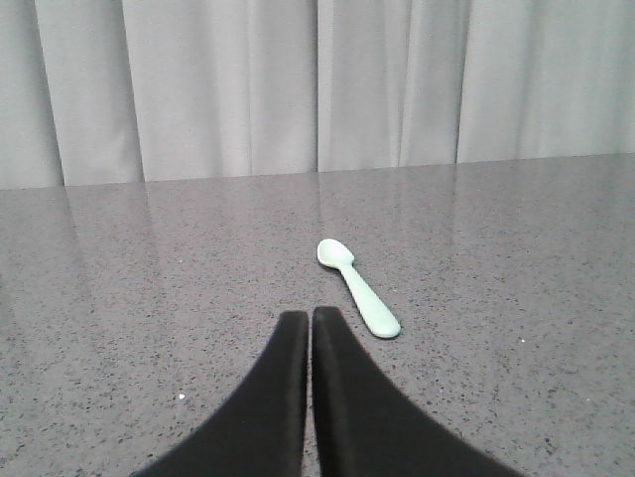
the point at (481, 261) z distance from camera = 0.463 meters
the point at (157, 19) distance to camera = 0.706 meters
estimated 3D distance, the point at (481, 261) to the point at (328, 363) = 0.403 meters
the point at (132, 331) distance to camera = 0.373 meters
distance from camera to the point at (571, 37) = 0.784 meters
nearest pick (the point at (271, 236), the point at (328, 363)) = The point at (328, 363)
